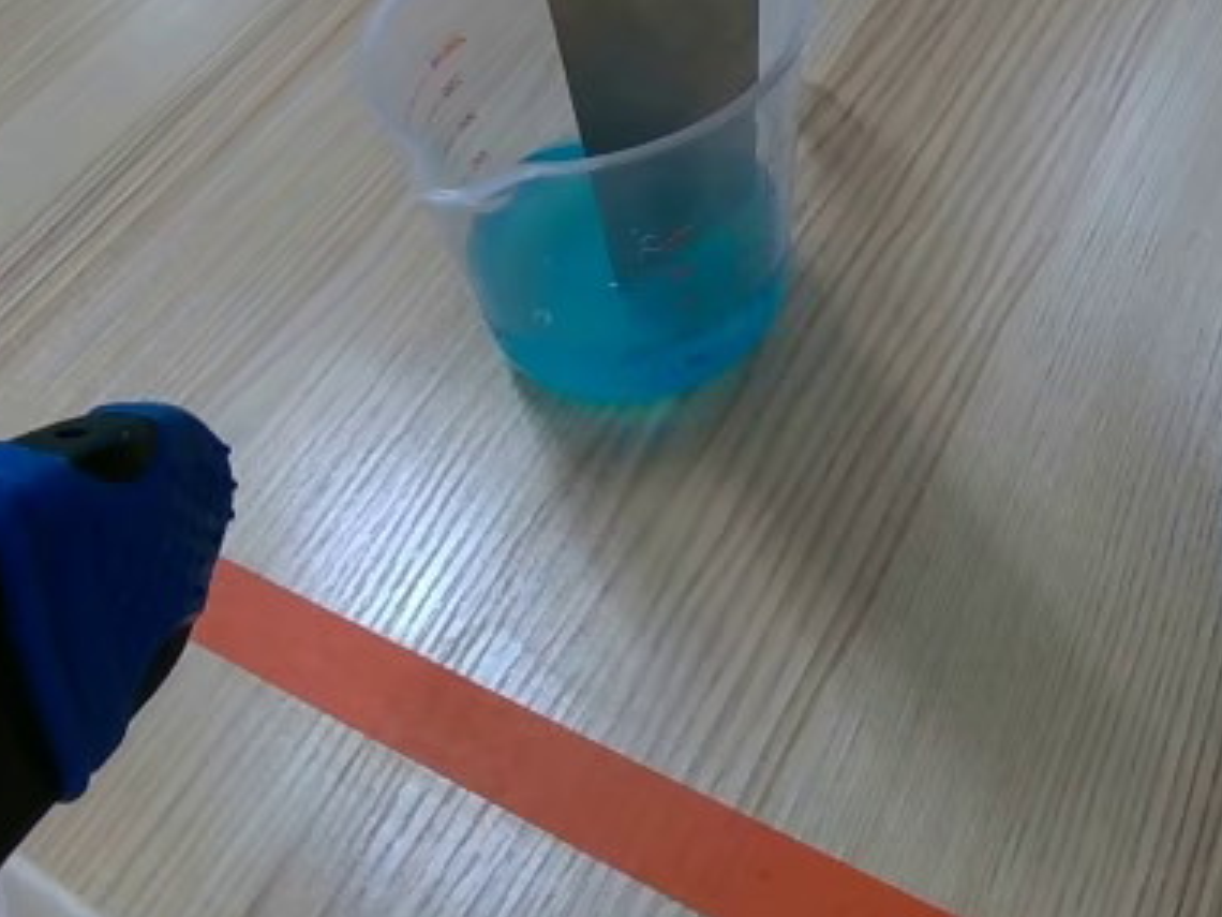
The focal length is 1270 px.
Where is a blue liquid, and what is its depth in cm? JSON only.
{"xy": [590, 333], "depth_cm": 27.3}
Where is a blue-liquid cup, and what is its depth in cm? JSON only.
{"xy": [631, 268], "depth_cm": 25.7}
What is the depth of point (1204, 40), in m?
0.348
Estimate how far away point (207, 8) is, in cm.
43.9
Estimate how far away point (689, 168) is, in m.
0.239
